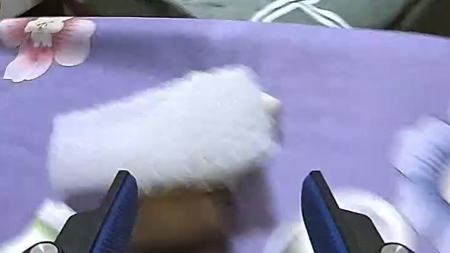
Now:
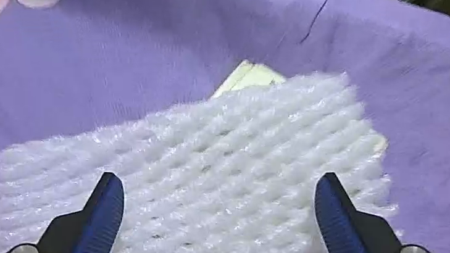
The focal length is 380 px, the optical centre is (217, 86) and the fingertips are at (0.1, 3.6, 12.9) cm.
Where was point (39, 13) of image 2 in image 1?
[73, 68]
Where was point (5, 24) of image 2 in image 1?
[50, 77]
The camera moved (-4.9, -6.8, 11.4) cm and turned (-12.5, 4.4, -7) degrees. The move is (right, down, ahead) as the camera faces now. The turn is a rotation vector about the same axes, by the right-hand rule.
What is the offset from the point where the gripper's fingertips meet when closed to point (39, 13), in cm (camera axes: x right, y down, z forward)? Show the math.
Match in image 1: (73, 68)
Lens distortion: too large to triangulate
Depth ~ 23.7 cm
Right of the camera ~ -12.3 cm
Down from the camera ~ -5.0 cm
Offset = (right, down, depth) - fingertips = (-12.3, -5.0, 23.7) - (0.1, 3.6, 12.9) = (-12.4, -8.6, 10.8) cm
Between the fingers? no
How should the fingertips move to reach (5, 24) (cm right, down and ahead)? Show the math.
Match in image 1: (50, 77)
Lens distortion: too large to triangulate
Depth ~ 23.4 cm
Right of the camera ~ -14.8 cm
Down from the camera ~ -4.3 cm
Offset = (right, down, depth) - fingertips = (-14.8, -4.3, 23.4) - (0.1, 3.6, 12.9) = (-14.9, -7.9, 10.5) cm
Between the fingers? no
